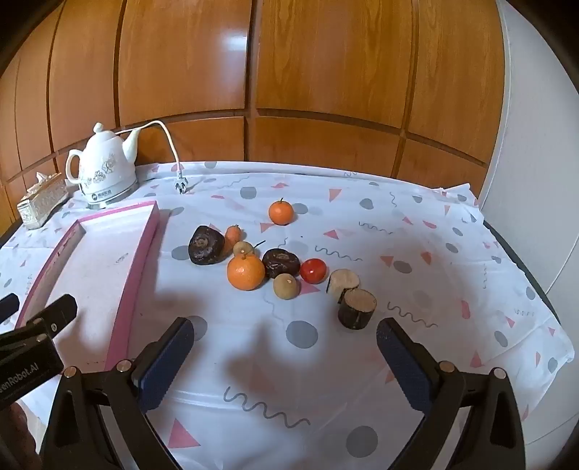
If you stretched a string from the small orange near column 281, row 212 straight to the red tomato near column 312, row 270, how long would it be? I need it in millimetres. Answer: 127
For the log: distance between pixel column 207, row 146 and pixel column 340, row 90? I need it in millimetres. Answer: 348
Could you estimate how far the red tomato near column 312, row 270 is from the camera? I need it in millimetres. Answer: 247
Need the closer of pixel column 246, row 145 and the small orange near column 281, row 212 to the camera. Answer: small orange near column 281, row 212
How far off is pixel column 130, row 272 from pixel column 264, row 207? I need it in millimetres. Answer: 251
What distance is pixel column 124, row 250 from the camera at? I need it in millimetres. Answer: 265
